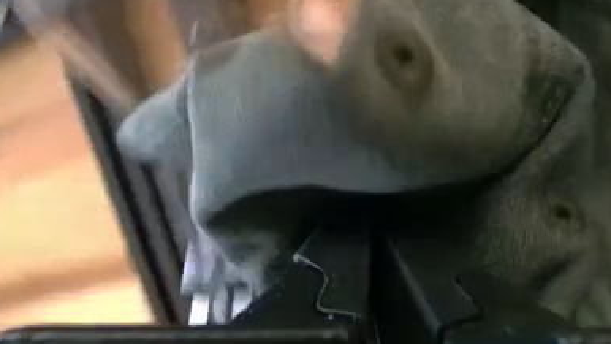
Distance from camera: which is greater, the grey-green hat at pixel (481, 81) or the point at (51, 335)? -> the grey-green hat at pixel (481, 81)
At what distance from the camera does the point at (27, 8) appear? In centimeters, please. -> 18.9 cm
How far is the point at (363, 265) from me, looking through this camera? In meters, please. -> 0.075 m
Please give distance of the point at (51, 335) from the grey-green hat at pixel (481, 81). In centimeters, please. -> 8.4 cm
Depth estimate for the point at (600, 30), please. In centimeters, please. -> 13.8 cm
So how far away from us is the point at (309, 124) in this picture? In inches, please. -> 3.4 in
